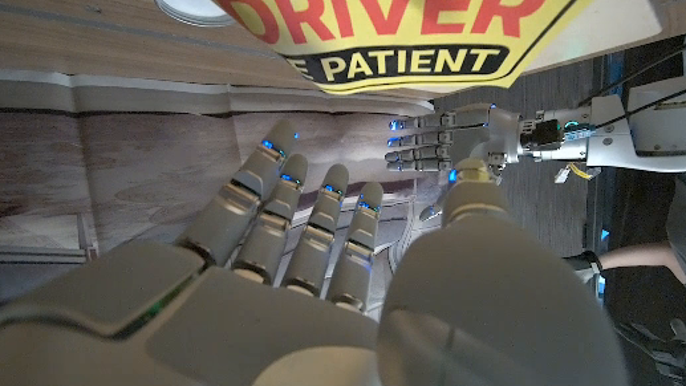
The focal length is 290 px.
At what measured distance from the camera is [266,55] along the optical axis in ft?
1.530

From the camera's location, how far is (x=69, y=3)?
11.61 inches

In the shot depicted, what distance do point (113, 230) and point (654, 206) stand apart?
2422mm

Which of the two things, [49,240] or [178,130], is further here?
[178,130]

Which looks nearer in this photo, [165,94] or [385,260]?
[165,94]

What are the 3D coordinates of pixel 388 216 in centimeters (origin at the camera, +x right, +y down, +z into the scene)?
(13.4, 6.8, 87.4)

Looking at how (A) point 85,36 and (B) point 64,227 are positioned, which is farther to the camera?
(B) point 64,227

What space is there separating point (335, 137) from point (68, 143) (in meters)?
0.467

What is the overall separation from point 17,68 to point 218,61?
265 millimetres

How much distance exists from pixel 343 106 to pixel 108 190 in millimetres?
484

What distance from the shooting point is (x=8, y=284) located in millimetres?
382

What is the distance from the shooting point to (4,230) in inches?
15.24

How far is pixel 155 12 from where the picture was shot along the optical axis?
0.325 meters

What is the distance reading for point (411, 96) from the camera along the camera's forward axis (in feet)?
2.752

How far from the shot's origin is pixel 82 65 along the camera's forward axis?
0.436 metres

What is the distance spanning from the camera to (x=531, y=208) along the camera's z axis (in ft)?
5.898

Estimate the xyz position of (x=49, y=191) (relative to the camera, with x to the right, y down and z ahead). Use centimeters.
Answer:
(-42.5, -0.1, 42.2)
